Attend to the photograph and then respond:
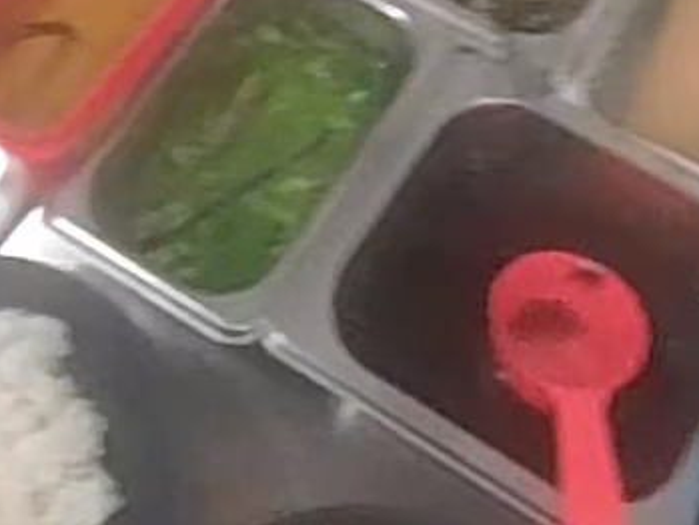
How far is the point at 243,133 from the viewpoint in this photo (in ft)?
2.050

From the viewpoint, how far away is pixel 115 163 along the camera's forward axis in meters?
0.602

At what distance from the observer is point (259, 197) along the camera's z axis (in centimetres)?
61.8

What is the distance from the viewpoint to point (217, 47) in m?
0.631

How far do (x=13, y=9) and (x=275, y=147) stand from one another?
13.7 cm

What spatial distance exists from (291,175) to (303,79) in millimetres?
47

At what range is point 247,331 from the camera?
55.9 cm

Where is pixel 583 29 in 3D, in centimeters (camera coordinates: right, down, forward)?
(10.3, -10.4, 62.7)

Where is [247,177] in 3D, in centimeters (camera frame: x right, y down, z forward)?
(-4.6, -3.8, 62.0)

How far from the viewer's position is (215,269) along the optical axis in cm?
60.1

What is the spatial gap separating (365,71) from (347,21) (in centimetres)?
2.6

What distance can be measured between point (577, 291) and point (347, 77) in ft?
0.467

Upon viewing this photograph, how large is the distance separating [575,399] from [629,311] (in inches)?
2.17

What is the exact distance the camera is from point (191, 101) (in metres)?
0.622

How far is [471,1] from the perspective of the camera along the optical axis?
2.164 ft

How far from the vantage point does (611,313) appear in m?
0.605

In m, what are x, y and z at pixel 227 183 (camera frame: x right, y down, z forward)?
(-0.055, -0.035, 0.616)
